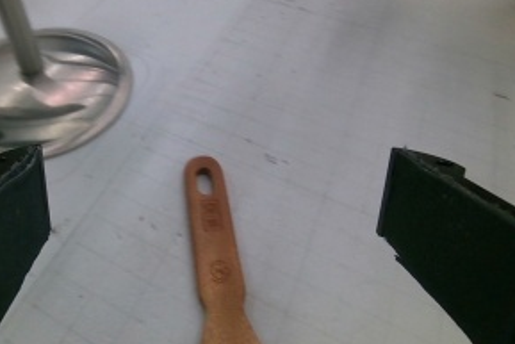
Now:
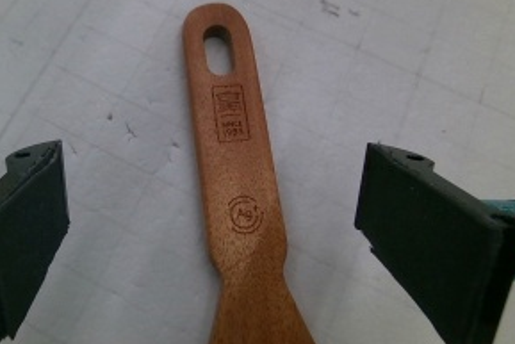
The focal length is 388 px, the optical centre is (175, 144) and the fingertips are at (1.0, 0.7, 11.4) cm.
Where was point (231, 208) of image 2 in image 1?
[211, 267]
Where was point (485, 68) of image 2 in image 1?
[365, 193]
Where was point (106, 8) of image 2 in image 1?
[140, 158]
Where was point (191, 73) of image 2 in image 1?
[188, 193]
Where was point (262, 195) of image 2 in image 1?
[230, 260]
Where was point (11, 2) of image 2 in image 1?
[86, 155]
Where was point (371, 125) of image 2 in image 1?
[297, 224]
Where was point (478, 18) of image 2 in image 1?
[359, 165]
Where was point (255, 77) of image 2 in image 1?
[225, 195]
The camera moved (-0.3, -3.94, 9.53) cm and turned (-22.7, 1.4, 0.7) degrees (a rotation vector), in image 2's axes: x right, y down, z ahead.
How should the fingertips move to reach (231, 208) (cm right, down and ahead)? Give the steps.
In image 1: (211, 267)
Lens distortion: small
Without the rotation = (211, 267) rotated by (22.7, -1.4, -0.7) degrees = (201, 109)
Shift in y = 109 - 208 = -99 px
Pixels from centre = 109 - 144 = -35 px
Depth = (focal length * move down - pixels from centre * move ahead) / shift = (388 * (-3.94) - (-35) * 9.53) / (-99) = (-1528.72 - (-333.55)) / (-99) = -1195.17 / (-99) = 12.1 cm
Right of the camera = (x - centre x) * depth / focal length = (231 - 175) * 12.1 / 388 = 1.7 cm
Down from the camera = (y - centre y) * depth / focal length = (208 - 144) * 12.1 / 388 = 2.0 cm
From the fingertips = (right, down, depth) - fingertips = (1.7, 2.0, 12.1) - (1.0, 0.7, 11.4) = (0.7, 1.3, 0.7) cm
If I closed now, would that point be between the fingertips? maybe
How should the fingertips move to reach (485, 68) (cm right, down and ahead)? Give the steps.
In image 1: (365, 193)
Lens distortion: small
Without the rotation = (365, 193) rotated by (22.7, -1.4, -0.7) degrees = (359, 34)
Shift in x = 359 - 485 = -126 px
Pixels from centre = 359 - 175 = 184 px
Depth = (focal length * move right - pixels from centre * move ahead) / shift = (388 * (-0.3) - 184 * 9.53) / (-126) = (-116.4 - 1753.52) / (-126) = -1869.92 / (-126) = 14.8 cm
Right of the camera ≈ 12.0 cm
Down from the camera ≈ -2.9 cm
From the fingertips = (right, down, depth) - fingertips = (12.0, -2.9, 14.8) - (1.0, 0.7, 11.4) = (11.0, -3.6, 3.4) cm
If I closed now, would that point be between the fingertips? no
